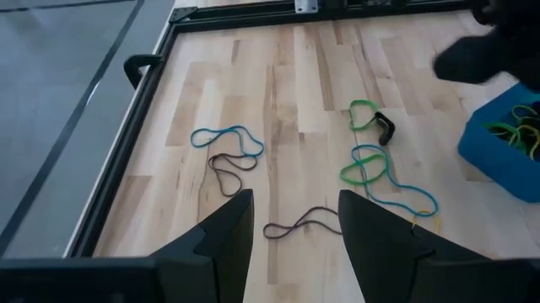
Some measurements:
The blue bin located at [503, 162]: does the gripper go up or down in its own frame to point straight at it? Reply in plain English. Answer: To aim directly at the blue bin located at [503, 162], the end effector must shift, in its own frame, down.
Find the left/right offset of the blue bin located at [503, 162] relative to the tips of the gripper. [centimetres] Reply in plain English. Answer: The side offset from the fingertips to the blue bin located at [503, 162] works out to 26.9 cm to the right.
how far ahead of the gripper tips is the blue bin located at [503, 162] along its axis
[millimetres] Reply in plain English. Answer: Depth-wise, along the approach, the blue bin located at [503, 162] lies in front of the fingers by 209 mm.
